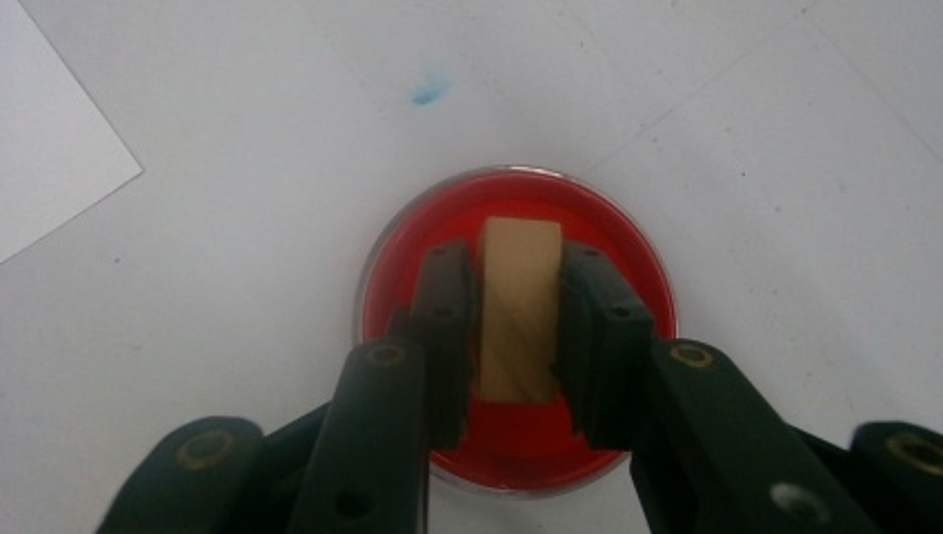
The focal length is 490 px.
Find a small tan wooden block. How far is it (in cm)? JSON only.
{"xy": [521, 243], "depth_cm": 9.2}
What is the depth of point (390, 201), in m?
0.133
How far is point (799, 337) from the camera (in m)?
0.138
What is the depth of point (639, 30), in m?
0.151
